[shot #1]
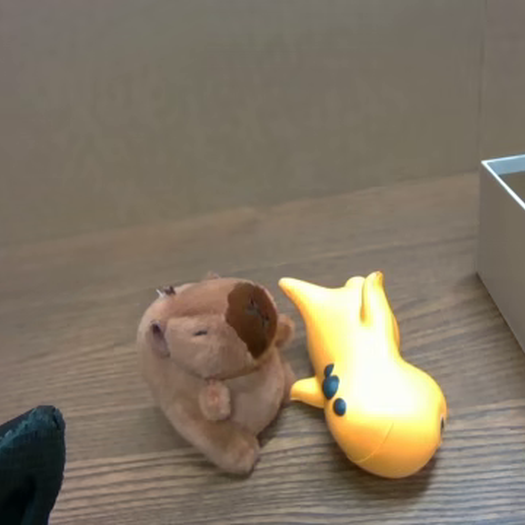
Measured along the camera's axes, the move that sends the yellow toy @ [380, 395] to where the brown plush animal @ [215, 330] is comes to 8.4 cm left, 3.2 cm up and 0.8 cm forward.
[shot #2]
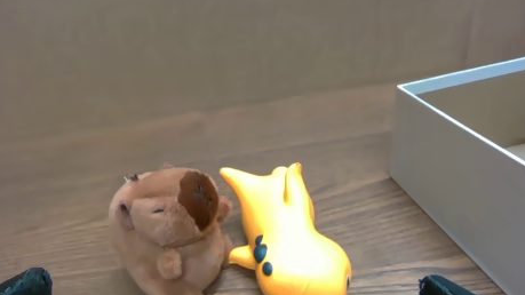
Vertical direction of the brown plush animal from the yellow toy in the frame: up
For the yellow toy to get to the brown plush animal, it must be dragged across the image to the left.
